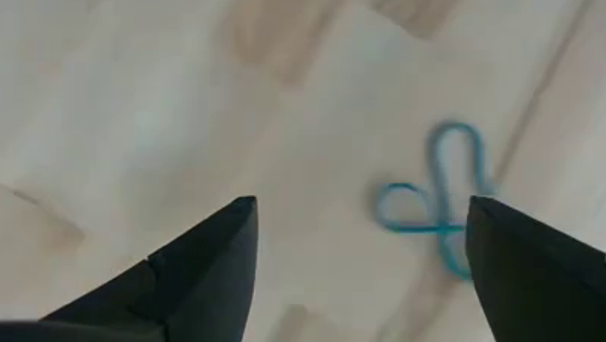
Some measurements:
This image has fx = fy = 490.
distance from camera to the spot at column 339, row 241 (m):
0.22
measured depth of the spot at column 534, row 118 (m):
0.22
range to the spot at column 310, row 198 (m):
0.22
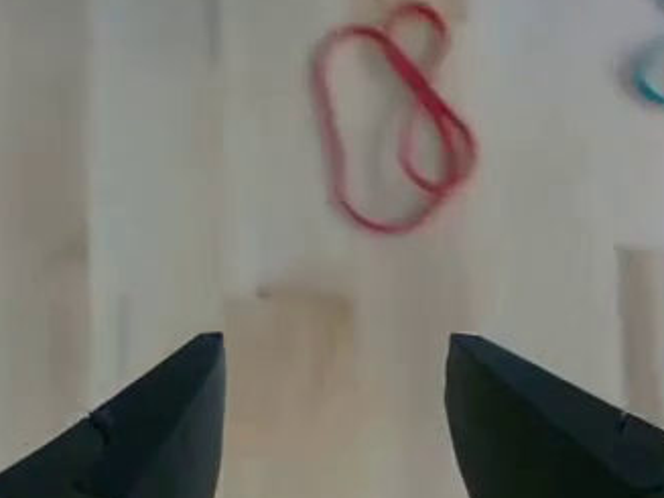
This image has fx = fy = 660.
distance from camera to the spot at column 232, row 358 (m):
0.22
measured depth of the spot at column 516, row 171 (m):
0.23
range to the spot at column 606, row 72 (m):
0.23
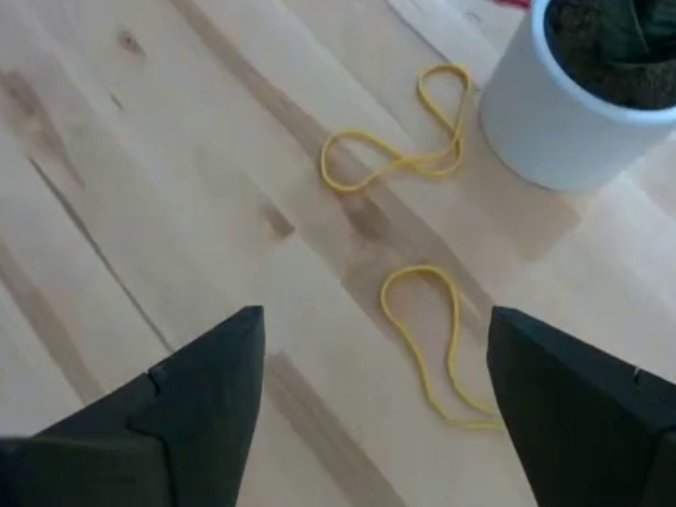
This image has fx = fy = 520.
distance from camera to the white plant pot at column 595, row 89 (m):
0.24
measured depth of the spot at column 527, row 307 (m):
0.27
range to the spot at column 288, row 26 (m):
0.32
